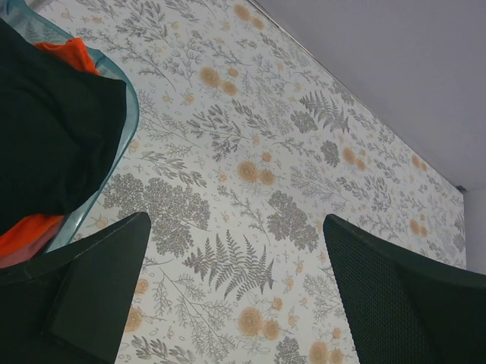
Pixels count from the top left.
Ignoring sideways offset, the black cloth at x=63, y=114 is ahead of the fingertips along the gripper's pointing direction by 0.16m.
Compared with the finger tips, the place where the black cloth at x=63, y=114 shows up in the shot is higher.
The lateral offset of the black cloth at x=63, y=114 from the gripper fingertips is 0.17m to the left.
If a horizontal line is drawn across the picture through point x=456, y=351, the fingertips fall above it.
